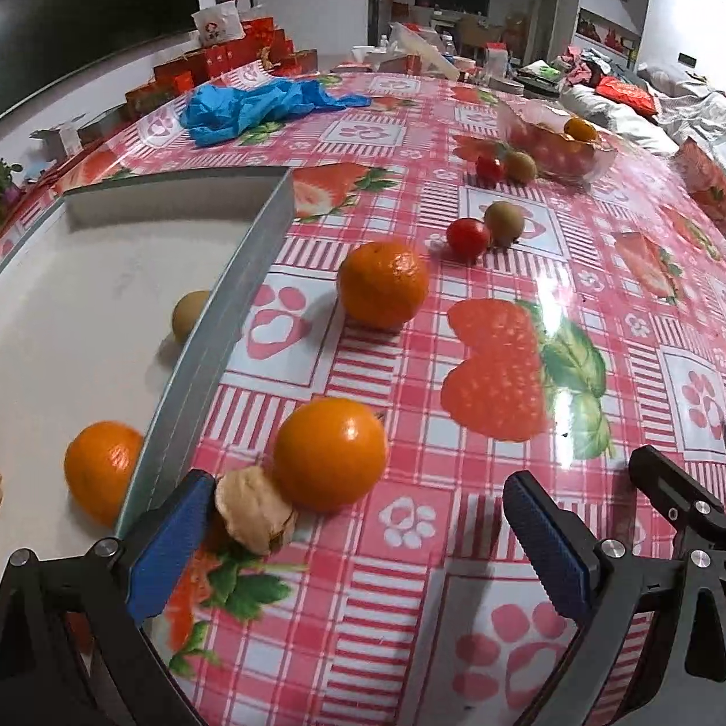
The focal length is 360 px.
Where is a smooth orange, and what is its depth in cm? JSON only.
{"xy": [328, 451], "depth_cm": 9.7}
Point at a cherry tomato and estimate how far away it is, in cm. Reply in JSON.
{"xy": [469, 236], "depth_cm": 16.9}
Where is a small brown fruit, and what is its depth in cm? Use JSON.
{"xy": [504, 218], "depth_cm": 17.6}
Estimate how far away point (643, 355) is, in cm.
15.1
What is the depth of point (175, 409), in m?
0.104
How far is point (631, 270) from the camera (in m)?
0.189
